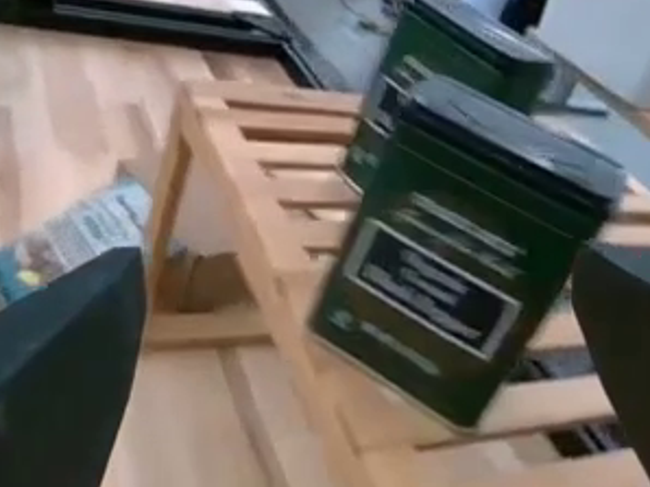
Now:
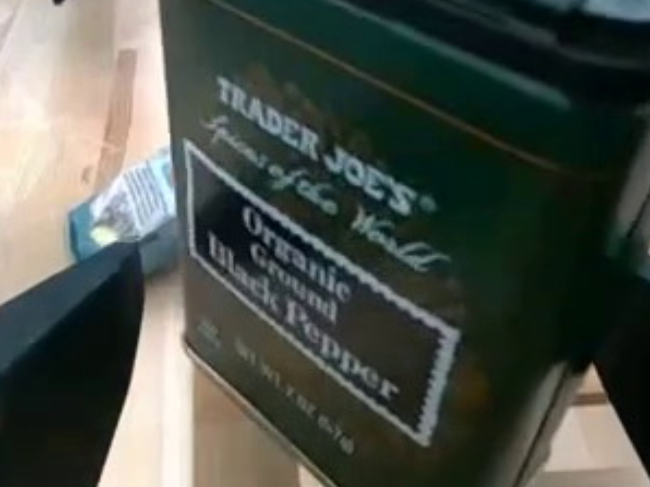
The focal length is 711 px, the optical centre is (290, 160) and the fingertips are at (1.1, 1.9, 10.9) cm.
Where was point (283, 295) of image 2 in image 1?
[419, 294]
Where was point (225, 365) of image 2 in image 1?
[346, 338]
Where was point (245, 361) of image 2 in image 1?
[367, 334]
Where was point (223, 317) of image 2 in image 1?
[360, 310]
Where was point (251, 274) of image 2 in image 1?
[399, 284]
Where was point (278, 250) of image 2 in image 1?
[424, 271]
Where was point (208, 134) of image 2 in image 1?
[393, 216]
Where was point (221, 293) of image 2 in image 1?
[365, 296]
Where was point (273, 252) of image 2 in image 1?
[420, 272]
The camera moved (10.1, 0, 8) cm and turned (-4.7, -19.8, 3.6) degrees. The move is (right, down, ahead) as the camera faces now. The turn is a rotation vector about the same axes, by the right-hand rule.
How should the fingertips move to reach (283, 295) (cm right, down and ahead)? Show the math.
Match in image 1: (419, 294)
Lens distortion: small
With the camera's turn undone = (419, 294) rotated by (4.7, 19.8, -3.6) degrees = (706, 230)
Disparity in x = 706 - 283 = 423 px
Pixels from centre = 706 - 290 = 416 px
Depth = (focal length · move right - pixels from centre · move ahead) / disparity = (711 · 10.1 - 416 · 8) / 423 = (7181.1 - 3328) / 423 = 3853.1 / 423 = 9.1 cm
Right of the camera = (x - centre x) · depth / focal length = (283 - 290) · 9.1 / 711 = -0.1 cm
Down from the camera = (y - centre y) · depth / focal length = (295 - 160) · 9.1 / 711 = 1.7 cm
From the fingertips = (right, down, depth) - fingertips = (-0.1, 1.7, 9.1) - (1.1, 1.9, 10.9) = (-1.2, -0.2, -1.8) cm
Is that point where the fingertips would close? yes
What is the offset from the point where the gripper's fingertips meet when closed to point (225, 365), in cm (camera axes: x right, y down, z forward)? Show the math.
Match in image 1: (346, 338)
Lens distortion: small
With the camera's turn undone = (346, 338) rotated by (4.7, 19.8, -3.6) degrees = (618, 278)
Disparity in x = 618 - 225 = 393 px
Pixels from centre = 618 - 290 = 328 px
Depth = (focal length · move right - pixels from centre · move ahead) / disparity = (711 · 10.1 - 328 · 8) / 393 = (7181.1 - 2624) / 393 = 4557.1 / 393 = 11.6 cm
Right of the camera = (x - centre x) · depth / focal length = (225 - 290) · 11.6 / 711 = -1.1 cm
Down from the camera = (y - centre y) · depth / focal length = (365 - 160) · 11.6 / 711 = 3.3 cm
From the fingertips = (right, down, depth) - fingertips = (-1.1, 3.3, 11.6) - (1.1, 1.9, 10.9) = (-2.2, 1.4, 0.7) cm
Is that point where the fingertips would close? maybe
